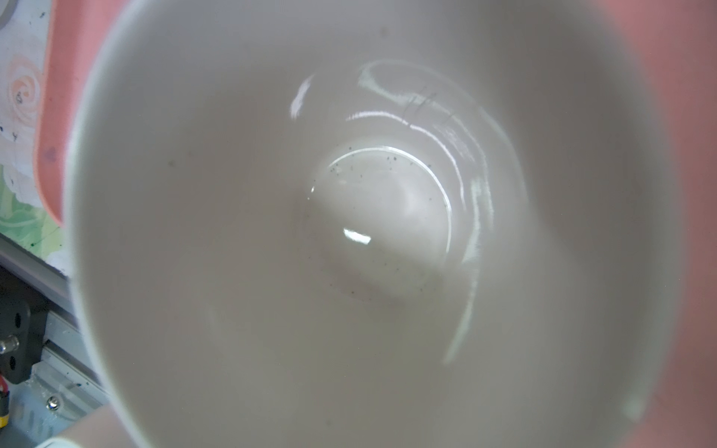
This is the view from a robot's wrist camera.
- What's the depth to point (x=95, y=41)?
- 141 millimeters.
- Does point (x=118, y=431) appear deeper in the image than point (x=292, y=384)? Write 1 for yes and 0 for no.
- 1
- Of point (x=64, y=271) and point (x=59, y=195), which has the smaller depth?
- Point (x=59, y=195).
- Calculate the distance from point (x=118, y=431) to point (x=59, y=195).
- 143 millimeters.
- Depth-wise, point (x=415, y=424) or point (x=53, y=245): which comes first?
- Point (x=415, y=424).
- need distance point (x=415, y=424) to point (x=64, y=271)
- 253 millimeters.
